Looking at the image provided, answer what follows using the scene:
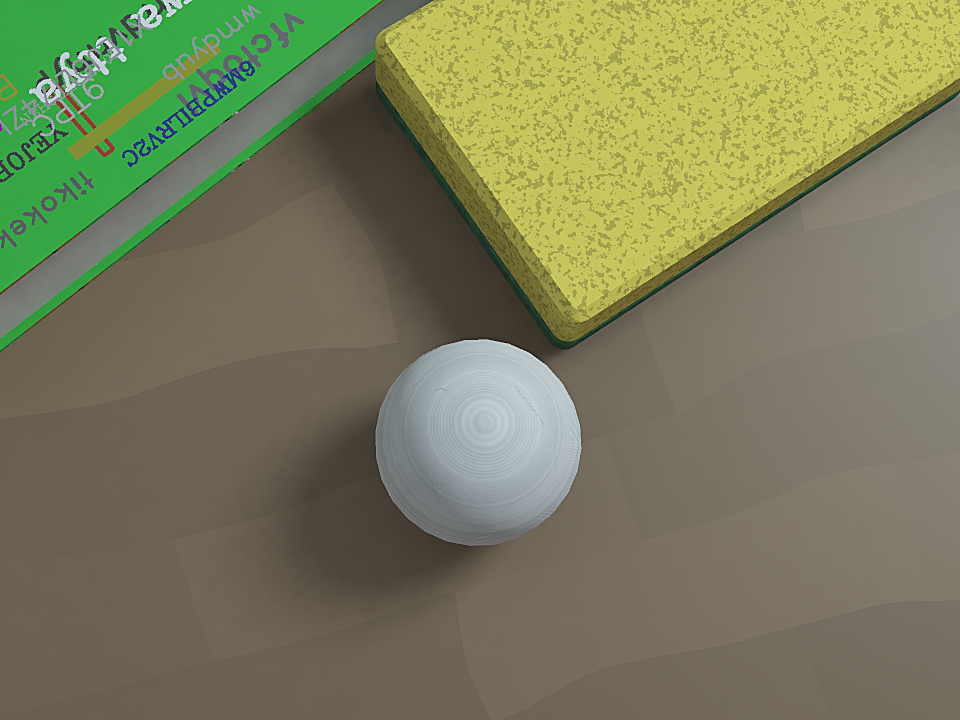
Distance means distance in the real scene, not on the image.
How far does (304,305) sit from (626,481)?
77 mm

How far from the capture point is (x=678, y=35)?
291 millimetres

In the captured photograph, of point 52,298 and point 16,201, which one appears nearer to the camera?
point 16,201

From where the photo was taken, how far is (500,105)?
11.22 inches

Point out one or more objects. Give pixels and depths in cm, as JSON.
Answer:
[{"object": "ball", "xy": [477, 442], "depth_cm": 25.4}]

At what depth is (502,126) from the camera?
0.284 m

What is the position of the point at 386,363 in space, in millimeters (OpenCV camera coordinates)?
(-20, 1, 297)

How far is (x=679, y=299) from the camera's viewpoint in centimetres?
30.5

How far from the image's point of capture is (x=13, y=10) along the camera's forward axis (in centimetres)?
28.2

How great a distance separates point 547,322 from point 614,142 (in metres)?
0.039

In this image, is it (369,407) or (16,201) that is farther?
(369,407)

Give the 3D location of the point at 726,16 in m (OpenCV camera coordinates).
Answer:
(0.051, -0.071, 0.293)

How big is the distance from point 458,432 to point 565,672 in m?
0.062

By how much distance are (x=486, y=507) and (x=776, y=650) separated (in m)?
0.074

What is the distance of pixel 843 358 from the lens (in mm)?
304

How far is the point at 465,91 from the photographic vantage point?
0.285 metres

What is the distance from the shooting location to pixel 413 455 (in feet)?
0.846
